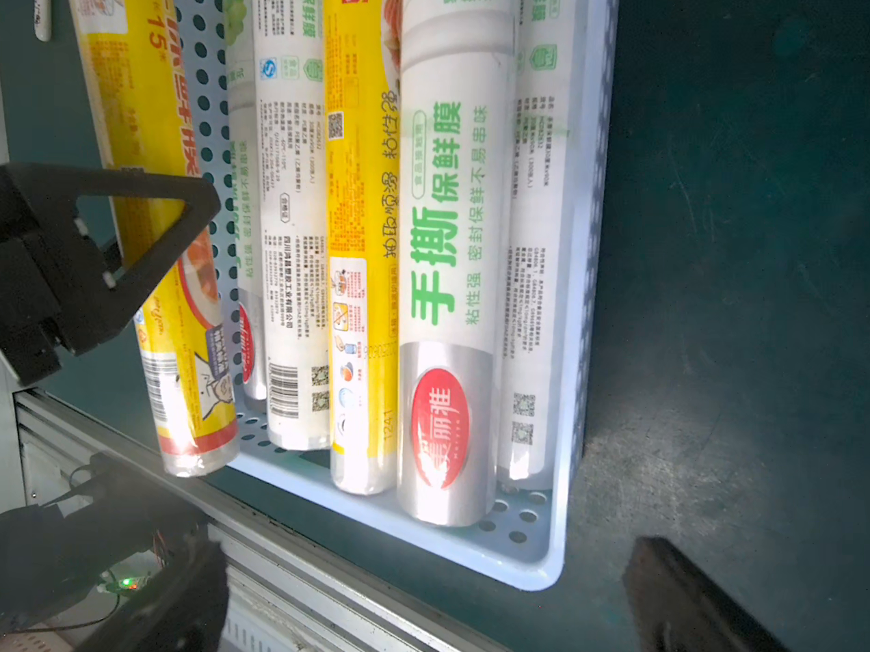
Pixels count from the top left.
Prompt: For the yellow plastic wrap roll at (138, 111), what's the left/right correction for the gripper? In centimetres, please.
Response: left: 12.3 centimetres

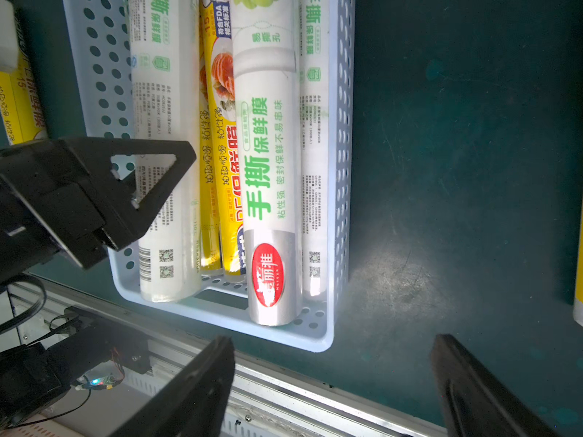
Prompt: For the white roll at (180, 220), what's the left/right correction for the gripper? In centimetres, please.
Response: left: 13.7 centimetres

